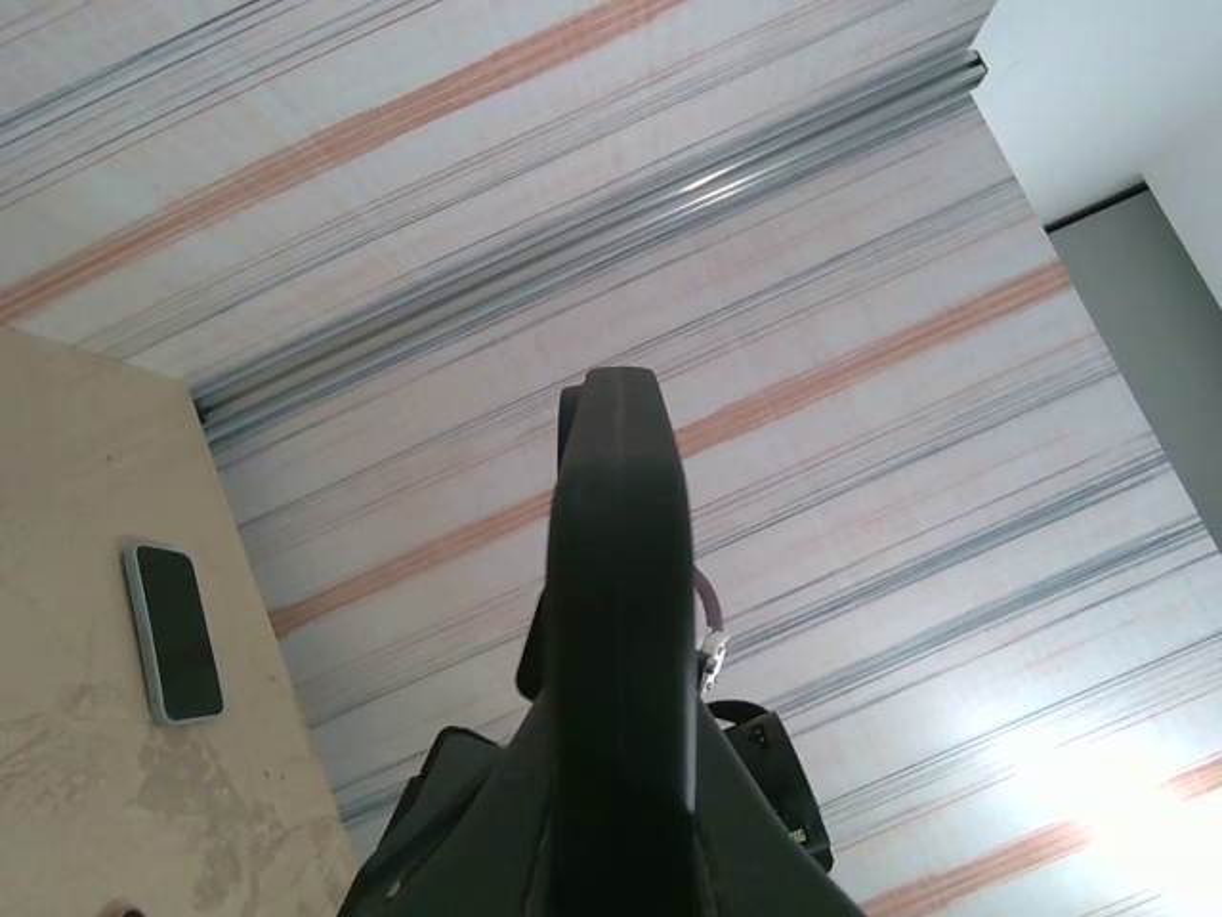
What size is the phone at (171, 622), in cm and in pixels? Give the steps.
Physical size ≈ 15.3 cm
Endpoints: (157, 544), (190, 723)
Size in pixels = √((190 − 157)² + (723 − 544)²) = 182 px
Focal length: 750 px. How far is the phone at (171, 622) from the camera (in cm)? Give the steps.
Distance = focal length × physical size ÷ size in pixels = 750 × 15.3 ÷ 182 = 63.0 cm
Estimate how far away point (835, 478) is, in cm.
80.9
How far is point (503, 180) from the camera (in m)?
0.690
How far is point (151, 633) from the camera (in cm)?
57.9
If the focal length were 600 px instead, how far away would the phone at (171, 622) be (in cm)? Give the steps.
Distance = focal length × physical size ÷ size in pixels = 600 × 15.3 ÷ 182 = 50.4 cm
